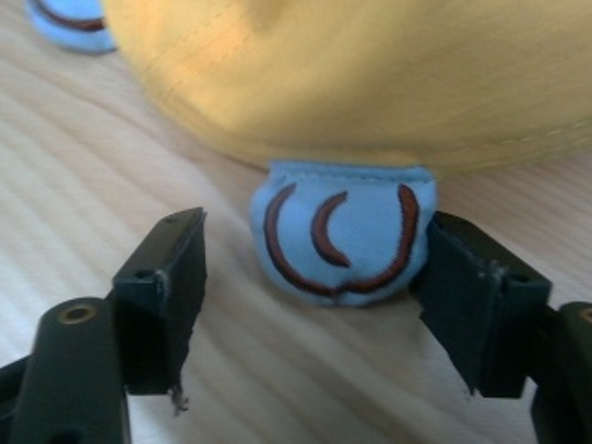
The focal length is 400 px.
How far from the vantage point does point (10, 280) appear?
108mm

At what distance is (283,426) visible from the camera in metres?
0.097

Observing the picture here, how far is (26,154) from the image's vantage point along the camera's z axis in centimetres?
12.3

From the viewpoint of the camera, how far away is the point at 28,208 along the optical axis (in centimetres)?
11.6

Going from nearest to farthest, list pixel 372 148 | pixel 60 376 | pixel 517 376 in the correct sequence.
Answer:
1. pixel 60 376
2. pixel 517 376
3. pixel 372 148

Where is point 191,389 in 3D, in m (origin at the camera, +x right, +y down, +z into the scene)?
(-0.026, 0.042, 0.099)

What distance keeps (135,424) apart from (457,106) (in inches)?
4.07

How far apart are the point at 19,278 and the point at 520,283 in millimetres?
122

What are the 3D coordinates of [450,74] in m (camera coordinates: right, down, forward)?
(0.030, -0.029, 0.080)

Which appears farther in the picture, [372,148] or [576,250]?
[576,250]

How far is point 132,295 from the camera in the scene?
0.065 meters

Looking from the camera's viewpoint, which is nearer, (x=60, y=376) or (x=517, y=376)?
(x=60, y=376)

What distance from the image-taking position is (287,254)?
0.096 metres

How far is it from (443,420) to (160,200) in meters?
0.096

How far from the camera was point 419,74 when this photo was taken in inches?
3.16

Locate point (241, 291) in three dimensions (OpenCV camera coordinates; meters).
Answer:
(-0.015, 0.019, 0.109)

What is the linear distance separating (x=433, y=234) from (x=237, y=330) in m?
0.055

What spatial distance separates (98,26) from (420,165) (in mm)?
114

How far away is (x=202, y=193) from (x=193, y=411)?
0.196 feet

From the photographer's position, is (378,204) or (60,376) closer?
(60,376)

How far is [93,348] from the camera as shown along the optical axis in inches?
2.16

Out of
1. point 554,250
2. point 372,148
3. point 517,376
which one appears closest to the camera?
point 517,376

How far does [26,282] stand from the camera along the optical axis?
4.24 inches
